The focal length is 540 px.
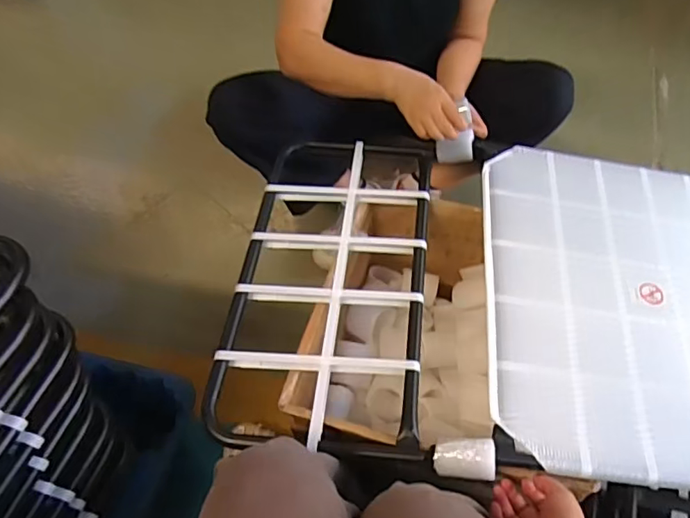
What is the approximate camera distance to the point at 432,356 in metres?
0.927

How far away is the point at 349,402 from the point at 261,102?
551 mm

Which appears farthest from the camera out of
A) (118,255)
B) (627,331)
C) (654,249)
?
(118,255)

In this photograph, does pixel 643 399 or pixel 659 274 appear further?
pixel 659 274

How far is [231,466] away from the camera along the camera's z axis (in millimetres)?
513

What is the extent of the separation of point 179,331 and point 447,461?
2.252 ft

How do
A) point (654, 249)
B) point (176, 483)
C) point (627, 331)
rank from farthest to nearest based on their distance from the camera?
1. point (176, 483)
2. point (654, 249)
3. point (627, 331)

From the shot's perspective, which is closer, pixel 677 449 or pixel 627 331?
pixel 677 449

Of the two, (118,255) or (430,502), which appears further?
(118,255)

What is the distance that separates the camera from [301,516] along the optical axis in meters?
0.465

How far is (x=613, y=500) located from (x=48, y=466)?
0.728m

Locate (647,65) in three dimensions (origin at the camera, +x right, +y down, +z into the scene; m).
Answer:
(0.969, -0.619, 1.672)

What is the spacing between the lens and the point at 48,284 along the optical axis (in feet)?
3.675

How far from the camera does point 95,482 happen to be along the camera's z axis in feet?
2.555

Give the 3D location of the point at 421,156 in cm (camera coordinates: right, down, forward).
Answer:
(13.2, -17.4, 91.7)

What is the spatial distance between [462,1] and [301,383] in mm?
788

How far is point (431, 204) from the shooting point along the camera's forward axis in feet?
2.920

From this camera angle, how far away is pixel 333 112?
1.116 meters

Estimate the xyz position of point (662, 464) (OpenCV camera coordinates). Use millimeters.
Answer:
(369, 239, 593)

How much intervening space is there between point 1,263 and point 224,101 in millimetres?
506

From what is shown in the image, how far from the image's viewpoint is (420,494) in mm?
519

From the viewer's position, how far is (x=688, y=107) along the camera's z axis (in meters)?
1.541

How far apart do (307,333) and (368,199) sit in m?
0.255
